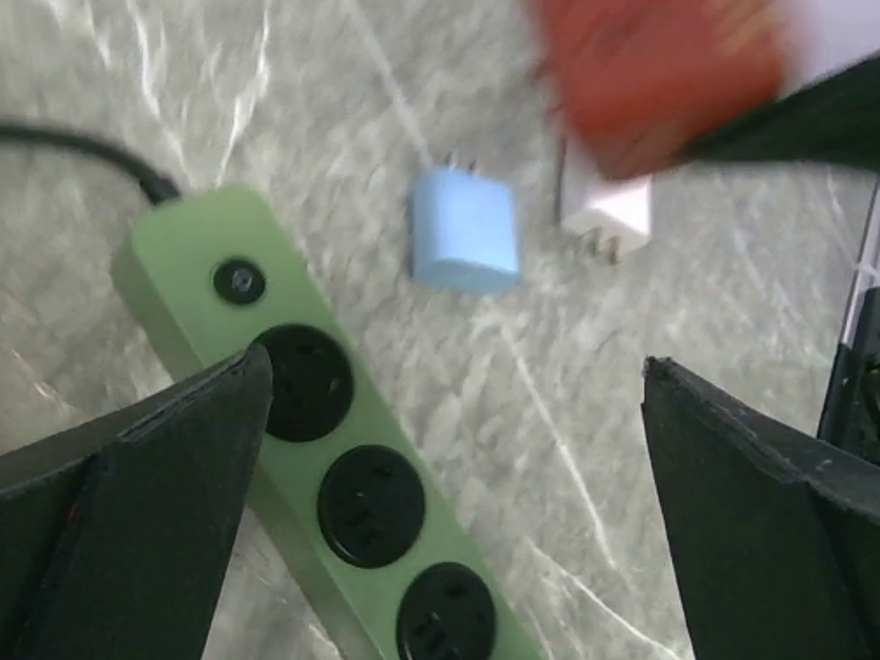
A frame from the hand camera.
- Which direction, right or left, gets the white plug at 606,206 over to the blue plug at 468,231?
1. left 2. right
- 1
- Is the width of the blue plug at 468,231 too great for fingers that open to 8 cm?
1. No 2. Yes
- 1
